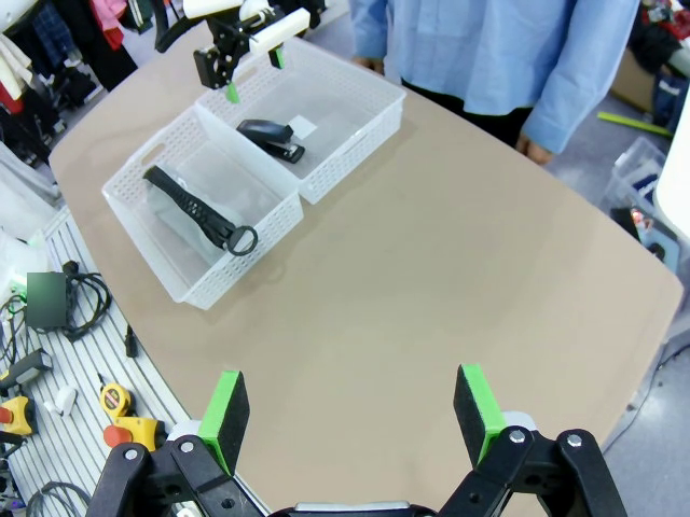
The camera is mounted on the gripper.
What is the true 3D distance from the spot at pixel column 283, row 354 to the spot at pixel column 31, row 127 (inches)? No need to be exact. 117 inches.
So how far away from us is the spot at pixel column 283, row 354 in this picture (inches)? No need to be exact. 19 inches.
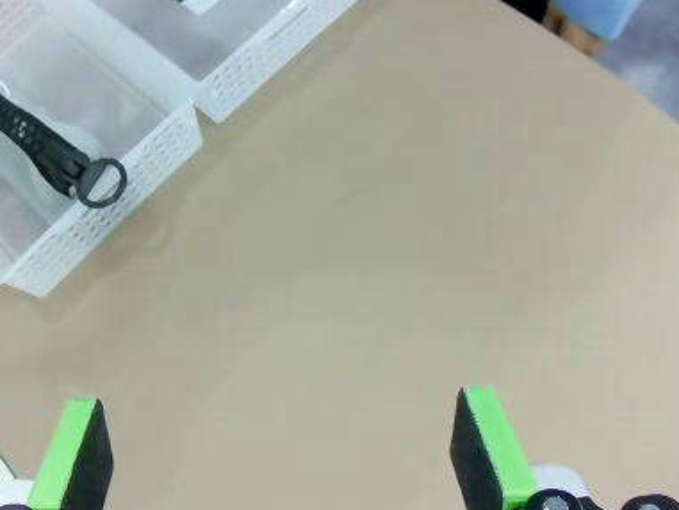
What is the true 3D distance from the spot at pixel column 182, row 423 to the spot at pixel column 237, row 475 (inches)? No need to be exact. 2 inches.
So how far away from us is the spot at pixel column 237, row 475 in this picture (inches)? No need to be exact. 17 inches.
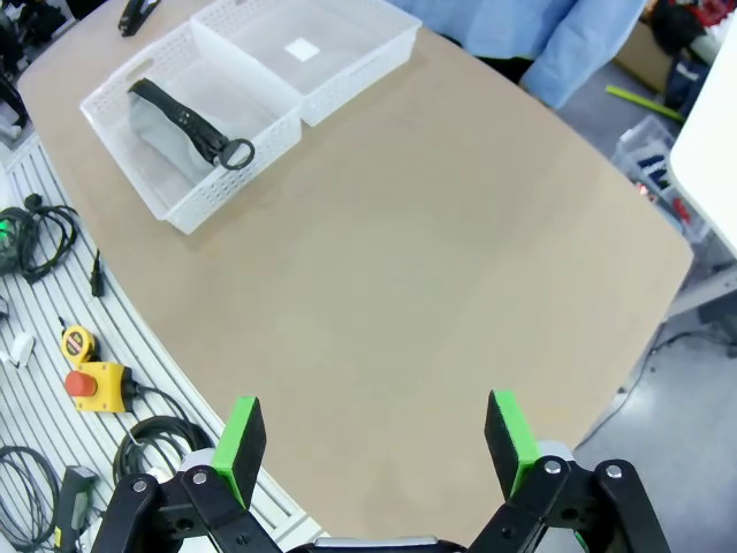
What is the true 3D distance from the spot at pixel column 253, row 375 to the spot at pixel column 305, row 463 (inches)? No need to be exact. 4 inches.
So how far away from us is the spot at pixel column 14, row 258 in this picture (inches)? No need to be exact. 24 inches.
